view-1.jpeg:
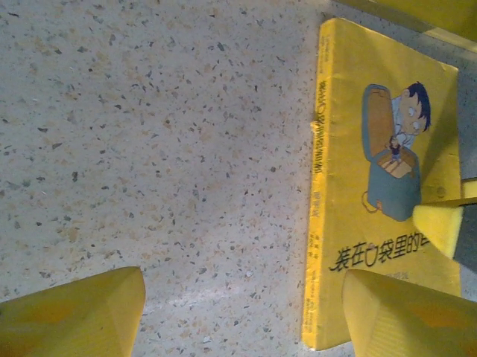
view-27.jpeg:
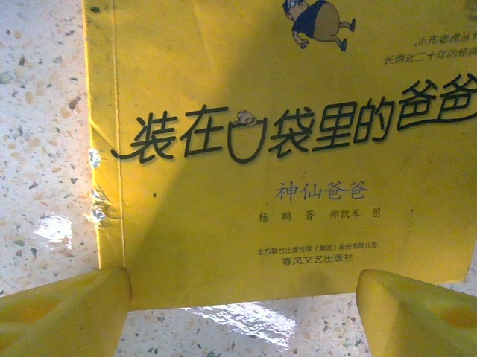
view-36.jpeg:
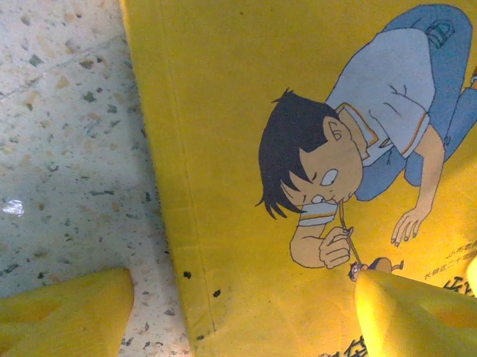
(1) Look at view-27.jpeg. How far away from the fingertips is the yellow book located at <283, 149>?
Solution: 4.6 cm
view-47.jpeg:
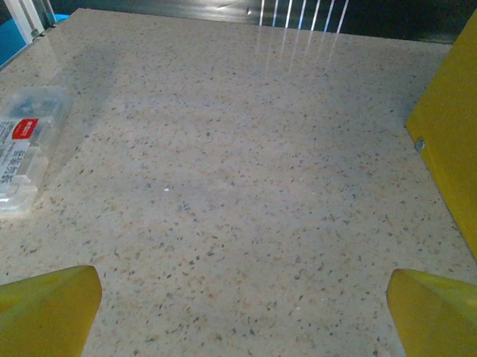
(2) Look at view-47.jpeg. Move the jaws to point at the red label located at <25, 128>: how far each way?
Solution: Left by 16.2 cm, up by 0.9 cm
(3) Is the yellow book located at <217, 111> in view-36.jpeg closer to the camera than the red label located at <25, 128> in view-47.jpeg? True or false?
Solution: True
